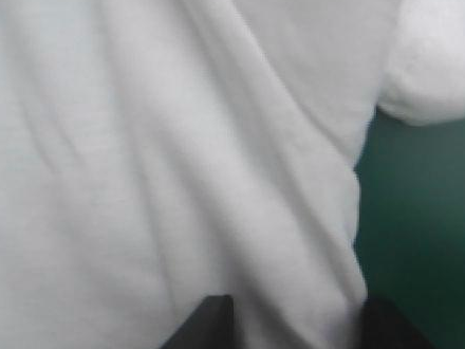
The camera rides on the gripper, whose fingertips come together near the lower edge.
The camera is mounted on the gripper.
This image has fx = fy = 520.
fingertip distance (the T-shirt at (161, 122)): 0.058 m
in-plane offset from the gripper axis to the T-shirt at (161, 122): left: 0.031 m / up: 0.048 m
